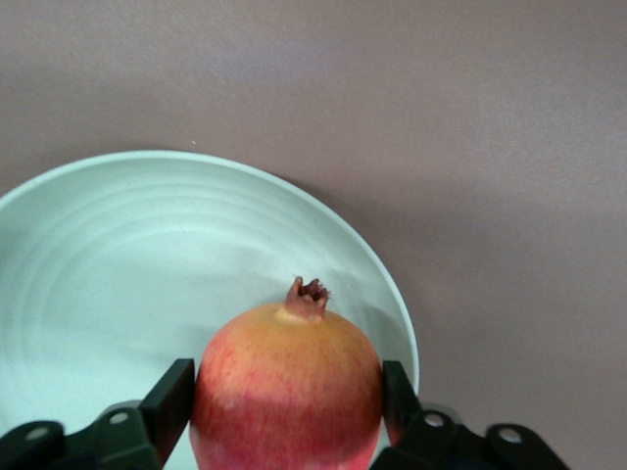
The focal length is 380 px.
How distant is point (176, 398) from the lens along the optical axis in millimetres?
133

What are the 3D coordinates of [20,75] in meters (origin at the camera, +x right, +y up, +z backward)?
(-0.131, 0.071, -0.167)

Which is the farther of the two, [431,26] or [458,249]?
[458,249]

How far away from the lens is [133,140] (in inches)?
6.92

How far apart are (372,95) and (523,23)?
7.3 centimetres

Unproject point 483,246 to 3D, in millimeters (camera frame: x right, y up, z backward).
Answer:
(87, -5, -196)

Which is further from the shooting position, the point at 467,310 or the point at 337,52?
the point at 467,310

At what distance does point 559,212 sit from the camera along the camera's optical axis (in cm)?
19.2

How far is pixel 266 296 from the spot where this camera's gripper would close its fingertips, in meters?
0.043

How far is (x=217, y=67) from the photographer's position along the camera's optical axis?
16.8cm

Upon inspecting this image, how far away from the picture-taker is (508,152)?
0.183m

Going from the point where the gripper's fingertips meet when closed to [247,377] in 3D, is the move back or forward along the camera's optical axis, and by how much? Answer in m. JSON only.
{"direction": "back", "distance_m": 0.040}

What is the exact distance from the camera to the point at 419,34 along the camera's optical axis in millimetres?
167

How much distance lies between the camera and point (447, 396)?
0.220 metres

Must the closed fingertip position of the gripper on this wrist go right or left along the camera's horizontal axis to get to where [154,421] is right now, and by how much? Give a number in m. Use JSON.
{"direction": "left", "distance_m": 0.039}

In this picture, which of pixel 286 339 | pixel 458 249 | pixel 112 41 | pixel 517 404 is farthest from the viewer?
pixel 517 404

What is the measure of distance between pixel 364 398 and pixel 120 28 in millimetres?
181

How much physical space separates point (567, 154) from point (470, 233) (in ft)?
0.195

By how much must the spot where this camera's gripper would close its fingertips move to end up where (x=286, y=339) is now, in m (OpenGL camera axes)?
(0.001, 0.024, 0.032)

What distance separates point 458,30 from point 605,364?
20.3cm

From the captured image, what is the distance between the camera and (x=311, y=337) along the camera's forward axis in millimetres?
134

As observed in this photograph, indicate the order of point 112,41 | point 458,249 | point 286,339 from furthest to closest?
point 458,249
point 112,41
point 286,339

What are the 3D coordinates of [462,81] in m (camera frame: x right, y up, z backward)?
(0.068, 0.071, -0.173)

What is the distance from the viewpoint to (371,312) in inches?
7.50

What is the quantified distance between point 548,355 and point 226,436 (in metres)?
0.187

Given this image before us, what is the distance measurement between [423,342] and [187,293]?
129mm

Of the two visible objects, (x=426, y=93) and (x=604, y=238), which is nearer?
(x=426, y=93)
